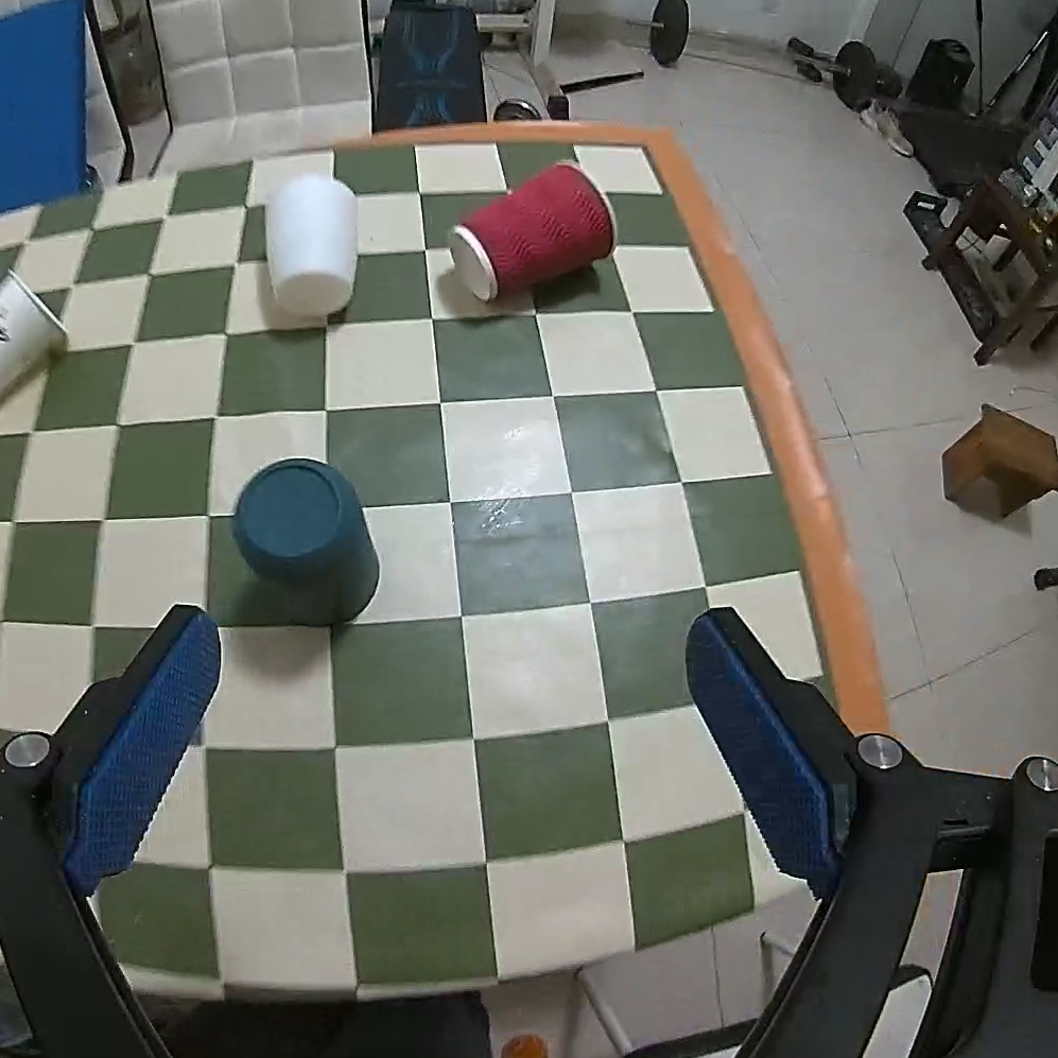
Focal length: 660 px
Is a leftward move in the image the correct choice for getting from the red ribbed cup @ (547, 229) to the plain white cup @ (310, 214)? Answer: yes
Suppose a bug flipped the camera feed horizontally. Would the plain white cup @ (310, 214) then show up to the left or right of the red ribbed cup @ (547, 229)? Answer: right
